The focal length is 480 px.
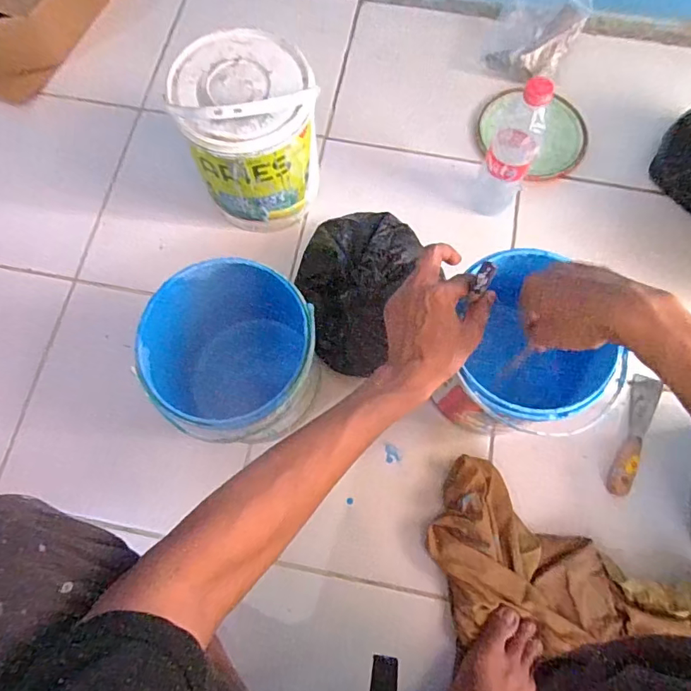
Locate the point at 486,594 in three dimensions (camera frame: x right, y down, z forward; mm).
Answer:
(161, 284, 544)

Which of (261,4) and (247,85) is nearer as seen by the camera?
(247,85)

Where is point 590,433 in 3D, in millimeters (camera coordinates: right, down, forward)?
(316, 114, 615)

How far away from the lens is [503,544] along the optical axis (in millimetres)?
564

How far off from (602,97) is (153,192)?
0.76m

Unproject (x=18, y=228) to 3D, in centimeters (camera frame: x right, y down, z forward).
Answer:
(-48.7, -17.5, 71.1)

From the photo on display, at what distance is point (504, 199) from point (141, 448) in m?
0.61

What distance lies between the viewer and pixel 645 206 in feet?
2.31

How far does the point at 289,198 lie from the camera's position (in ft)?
2.14

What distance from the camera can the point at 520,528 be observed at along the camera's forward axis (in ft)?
1.86

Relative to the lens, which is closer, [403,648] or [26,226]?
[403,648]

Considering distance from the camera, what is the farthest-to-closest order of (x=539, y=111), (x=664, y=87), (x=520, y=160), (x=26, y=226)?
(x=664, y=87) > (x=26, y=226) > (x=520, y=160) > (x=539, y=111)

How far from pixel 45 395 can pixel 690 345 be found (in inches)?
27.89

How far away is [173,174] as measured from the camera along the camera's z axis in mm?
827

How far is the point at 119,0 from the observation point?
0.83 meters

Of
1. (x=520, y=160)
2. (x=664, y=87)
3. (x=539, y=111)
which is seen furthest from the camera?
(x=664, y=87)

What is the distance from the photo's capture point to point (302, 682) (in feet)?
1.77

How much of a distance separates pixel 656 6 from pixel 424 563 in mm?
968

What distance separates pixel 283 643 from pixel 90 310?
50.0cm

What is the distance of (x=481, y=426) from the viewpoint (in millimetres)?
565

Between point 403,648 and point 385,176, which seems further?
point 385,176

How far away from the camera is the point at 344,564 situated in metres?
0.58

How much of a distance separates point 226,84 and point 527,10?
0.54 m
